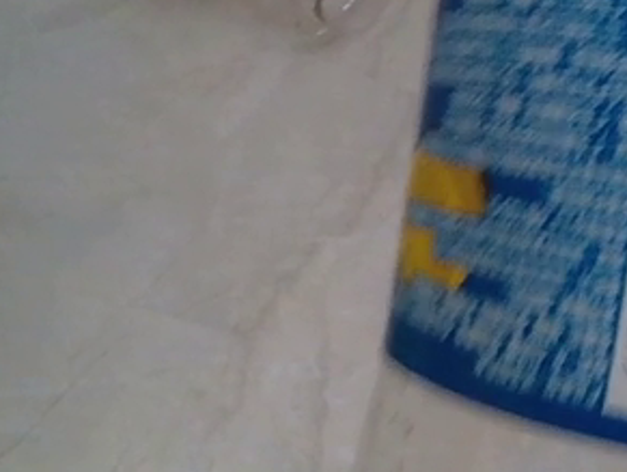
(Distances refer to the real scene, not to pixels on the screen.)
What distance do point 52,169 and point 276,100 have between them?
101 millimetres

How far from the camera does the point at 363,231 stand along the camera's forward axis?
14.58 inches

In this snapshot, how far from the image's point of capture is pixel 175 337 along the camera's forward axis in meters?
0.33

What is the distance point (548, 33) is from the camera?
0.273 feet

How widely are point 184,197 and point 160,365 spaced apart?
0.241 feet

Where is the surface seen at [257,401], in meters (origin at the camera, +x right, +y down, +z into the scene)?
(-0.020, 0.063, 0.324)

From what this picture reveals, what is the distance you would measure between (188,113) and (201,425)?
0.14 meters

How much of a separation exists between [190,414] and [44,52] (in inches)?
6.74

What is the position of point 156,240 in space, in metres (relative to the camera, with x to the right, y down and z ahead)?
(-0.061, 0.002, 0.349)

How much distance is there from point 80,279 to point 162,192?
1.94 inches

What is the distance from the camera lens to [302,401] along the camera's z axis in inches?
12.90

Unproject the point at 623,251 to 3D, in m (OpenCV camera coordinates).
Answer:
(0.031, 0.001, 0.081)

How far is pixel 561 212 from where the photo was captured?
8.3cm

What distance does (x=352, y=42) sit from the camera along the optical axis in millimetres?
423

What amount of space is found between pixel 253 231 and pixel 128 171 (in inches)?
2.20

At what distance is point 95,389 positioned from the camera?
0.32 m

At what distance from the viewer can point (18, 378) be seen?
1.027 feet

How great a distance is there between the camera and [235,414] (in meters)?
0.32
